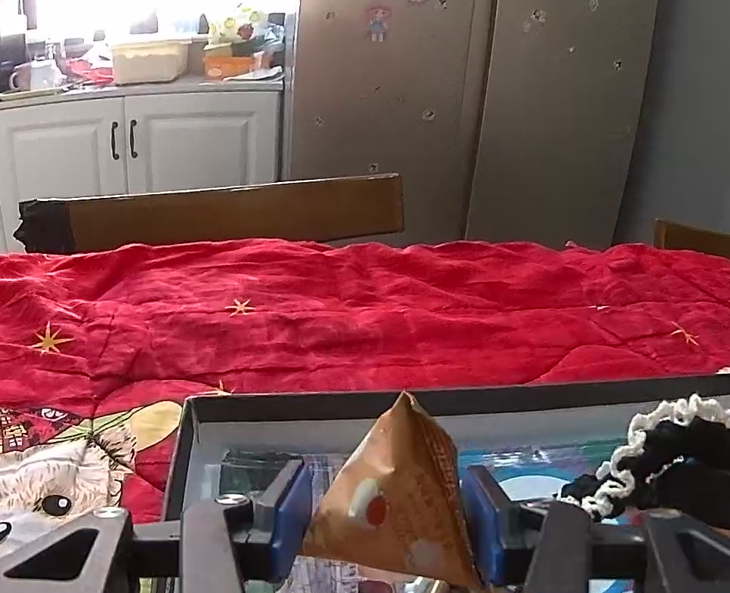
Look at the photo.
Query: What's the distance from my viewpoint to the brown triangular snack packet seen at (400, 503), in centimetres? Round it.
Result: 12 centimetres.
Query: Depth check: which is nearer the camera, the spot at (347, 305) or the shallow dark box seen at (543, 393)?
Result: The shallow dark box seen at (543, 393).
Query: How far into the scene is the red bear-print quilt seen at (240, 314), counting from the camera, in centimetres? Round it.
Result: 36 centimetres.
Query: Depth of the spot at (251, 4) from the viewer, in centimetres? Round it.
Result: 164 centimetres.
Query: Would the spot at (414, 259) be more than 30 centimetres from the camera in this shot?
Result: Yes.
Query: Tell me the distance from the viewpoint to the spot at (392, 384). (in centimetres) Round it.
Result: 32 centimetres.
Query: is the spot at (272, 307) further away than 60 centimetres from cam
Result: No.
